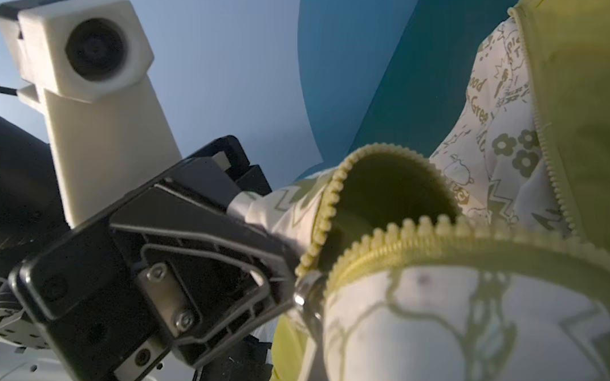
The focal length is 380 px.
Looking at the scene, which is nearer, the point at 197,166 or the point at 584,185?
the point at 197,166

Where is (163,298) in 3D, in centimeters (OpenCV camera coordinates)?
(-4.8, 3.3, 14.9)

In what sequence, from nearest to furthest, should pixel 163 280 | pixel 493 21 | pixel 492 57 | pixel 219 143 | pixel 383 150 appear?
pixel 383 150
pixel 163 280
pixel 219 143
pixel 492 57
pixel 493 21

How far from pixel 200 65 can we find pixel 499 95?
532mm

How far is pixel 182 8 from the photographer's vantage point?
0.64m

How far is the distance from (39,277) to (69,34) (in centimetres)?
7.0

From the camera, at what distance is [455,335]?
0.06 m

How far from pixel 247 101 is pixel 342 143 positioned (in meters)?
0.20

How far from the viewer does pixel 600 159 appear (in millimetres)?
201

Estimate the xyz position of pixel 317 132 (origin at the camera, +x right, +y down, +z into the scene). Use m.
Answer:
(0.028, -0.111, 0.749)

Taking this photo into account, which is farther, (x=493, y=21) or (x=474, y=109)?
(x=493, y=21)

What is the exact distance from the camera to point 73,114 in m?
0.14

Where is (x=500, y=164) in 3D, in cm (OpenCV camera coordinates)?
(13.3, -1.7, 25.0)

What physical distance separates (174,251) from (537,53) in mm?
270

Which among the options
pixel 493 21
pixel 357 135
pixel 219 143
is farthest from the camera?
pixel 357 135

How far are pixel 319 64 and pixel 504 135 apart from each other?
1.654 feet

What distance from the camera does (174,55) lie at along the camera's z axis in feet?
2.18

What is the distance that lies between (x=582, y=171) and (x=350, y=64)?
557 millimetres

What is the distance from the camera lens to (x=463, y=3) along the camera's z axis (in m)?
0.48

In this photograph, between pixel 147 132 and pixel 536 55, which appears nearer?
pixel 147 132

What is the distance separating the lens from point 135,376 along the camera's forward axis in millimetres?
163

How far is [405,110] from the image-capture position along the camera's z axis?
0.54 metres

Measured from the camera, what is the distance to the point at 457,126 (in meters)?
0.38
